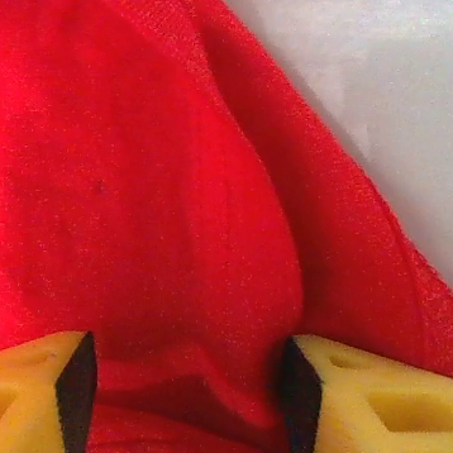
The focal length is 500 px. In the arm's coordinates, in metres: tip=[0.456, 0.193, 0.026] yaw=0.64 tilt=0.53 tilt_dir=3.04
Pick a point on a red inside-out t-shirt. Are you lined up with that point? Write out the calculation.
Red inside-out t-shirt: pixel (39, 139)
Where the gripper would land: (189, 356)
Offset right in the image ≈ -0.033 m
Offset up in the image ≈ 0.041 m
Image right, in the arm's axes = (cos(yaw), sin(yaw)) = (cos(0.64), sin(0.64)) = (0.802, 0.597)
Image up, in the arm's axes = (-sin(yaw), cos(yaw)) = (-0.597, 0.802)
Move = offset right × image right + offset up × image up = -0.033 × (0.802, 0.597) + 0.041 × (-0.597, 0.802) = (-0.051, 0.013) m
Target = tip + move = (0.456, 0.193) + (-0.051, 0.013) = (0.405, 0.206) m
Length of the move = √((-0.051)² + 0.013²) = 0.053 m
Lined up (within 0.02 m)? 0.053 ≥ 0.02, so no
